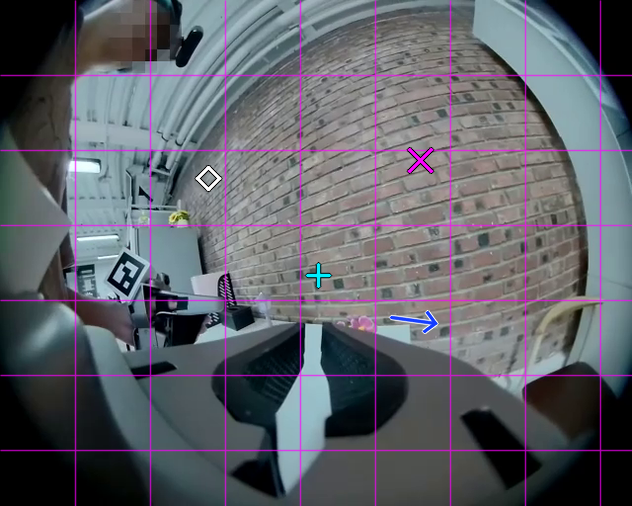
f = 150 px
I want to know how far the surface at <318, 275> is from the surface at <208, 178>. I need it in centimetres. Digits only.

134.1

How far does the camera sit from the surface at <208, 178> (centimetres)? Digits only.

111.2

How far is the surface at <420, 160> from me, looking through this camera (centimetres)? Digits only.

40.4

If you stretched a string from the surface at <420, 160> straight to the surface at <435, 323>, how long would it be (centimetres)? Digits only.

57.3

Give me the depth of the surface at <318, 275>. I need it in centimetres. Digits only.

62.9

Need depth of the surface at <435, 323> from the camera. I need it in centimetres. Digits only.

41.3

